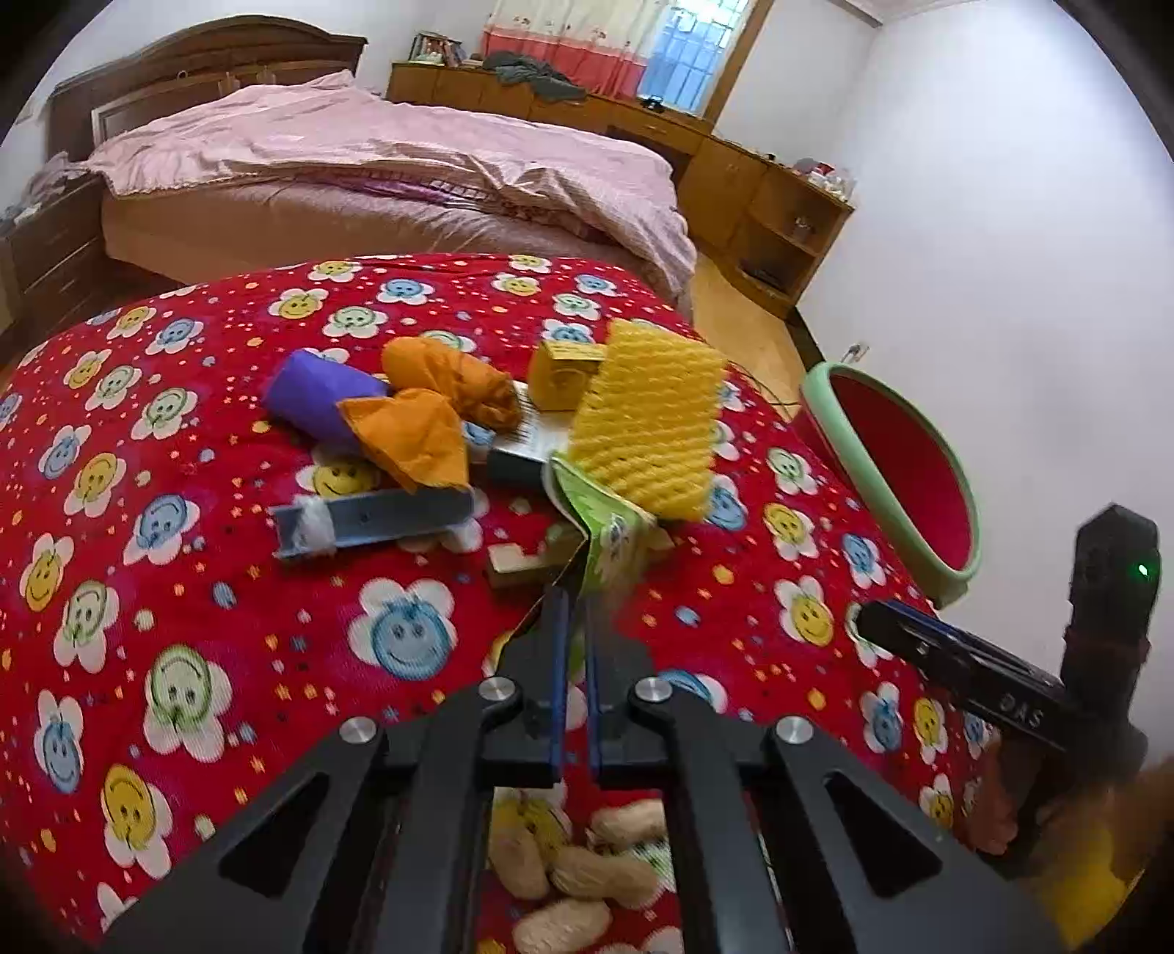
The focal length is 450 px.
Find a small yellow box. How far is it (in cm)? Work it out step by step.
Location: (560, 372)
Edges: (562, 410), (568, 342)
Size in pixels = √((568 - 562)² + (410 - 342)²) = 68 px
True size ≈ 3.0 cm
Distance from the camera = focal length × true size / size in pixels = 450 × 3.0 / 68 = 19.9 cm
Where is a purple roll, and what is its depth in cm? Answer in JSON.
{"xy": [307, 389], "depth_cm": 16.3}
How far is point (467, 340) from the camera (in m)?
0.249
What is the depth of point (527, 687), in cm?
7.9
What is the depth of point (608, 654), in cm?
8.9
